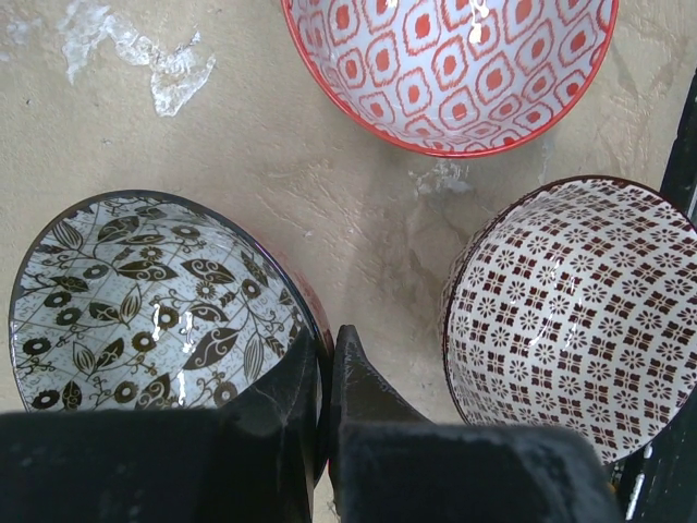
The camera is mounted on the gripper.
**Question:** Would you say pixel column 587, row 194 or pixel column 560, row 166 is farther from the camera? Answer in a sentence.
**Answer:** Pixel column 560, row 166 is more distant.

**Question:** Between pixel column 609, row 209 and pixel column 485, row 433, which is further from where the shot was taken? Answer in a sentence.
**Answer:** Pixel column 609, row 209 is further.

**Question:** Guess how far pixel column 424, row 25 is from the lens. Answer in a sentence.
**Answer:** It's about 18.2 cm away.

